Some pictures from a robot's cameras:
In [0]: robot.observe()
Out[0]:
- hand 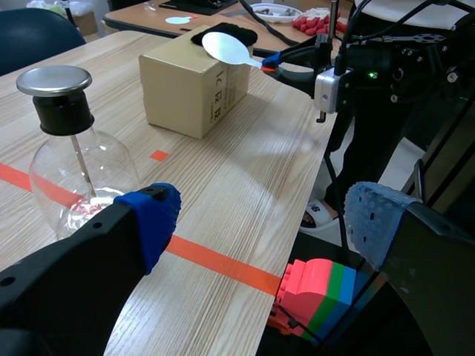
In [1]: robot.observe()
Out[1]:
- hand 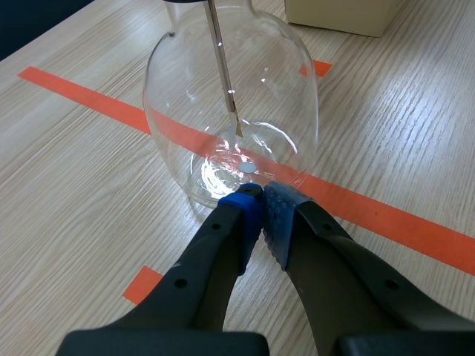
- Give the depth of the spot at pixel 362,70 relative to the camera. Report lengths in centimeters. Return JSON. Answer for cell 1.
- {"estimate_cm": 23.6}
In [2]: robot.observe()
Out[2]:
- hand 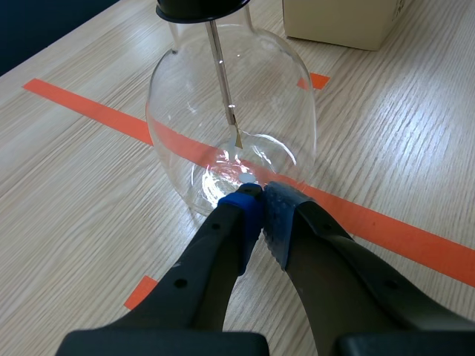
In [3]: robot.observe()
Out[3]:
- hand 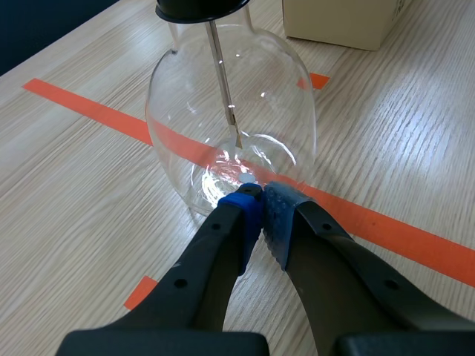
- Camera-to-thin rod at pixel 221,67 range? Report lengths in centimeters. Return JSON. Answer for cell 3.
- {"estimate_cm": 12.1}
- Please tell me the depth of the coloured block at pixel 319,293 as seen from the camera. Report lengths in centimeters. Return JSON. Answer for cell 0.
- {"estimate_cm": 22.0}
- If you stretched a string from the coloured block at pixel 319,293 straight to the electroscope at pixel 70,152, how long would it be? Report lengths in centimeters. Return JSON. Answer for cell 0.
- {"estimate_cm": 23.0}
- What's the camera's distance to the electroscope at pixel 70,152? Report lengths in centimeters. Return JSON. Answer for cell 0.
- {"estimate_cm": 24.2}
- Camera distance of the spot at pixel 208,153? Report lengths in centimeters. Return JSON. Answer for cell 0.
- {"estimate_cm": 40.8}
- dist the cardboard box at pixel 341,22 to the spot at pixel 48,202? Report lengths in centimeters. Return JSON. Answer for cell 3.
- {"estimate_cm": 29.2}
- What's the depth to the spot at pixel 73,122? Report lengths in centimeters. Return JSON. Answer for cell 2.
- {"estimate_cm": 28.3}
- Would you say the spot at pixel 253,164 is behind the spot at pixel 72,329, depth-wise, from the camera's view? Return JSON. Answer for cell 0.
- {"estimate": true}
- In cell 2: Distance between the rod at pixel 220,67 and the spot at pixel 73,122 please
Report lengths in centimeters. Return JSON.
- {"estimate_cm": 22.5}
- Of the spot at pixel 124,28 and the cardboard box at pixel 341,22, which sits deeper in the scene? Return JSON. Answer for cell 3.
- {"estimate": "spot at pixel 124,28"}
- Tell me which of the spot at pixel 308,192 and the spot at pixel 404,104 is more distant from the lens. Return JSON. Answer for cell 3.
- {"estimate": "spot at pixel 404,104"}
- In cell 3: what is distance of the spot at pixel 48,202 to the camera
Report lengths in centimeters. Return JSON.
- {"estimate_cm": 22.6}
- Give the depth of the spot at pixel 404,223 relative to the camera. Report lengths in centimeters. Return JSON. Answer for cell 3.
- {"estimate_cm": 16.4}
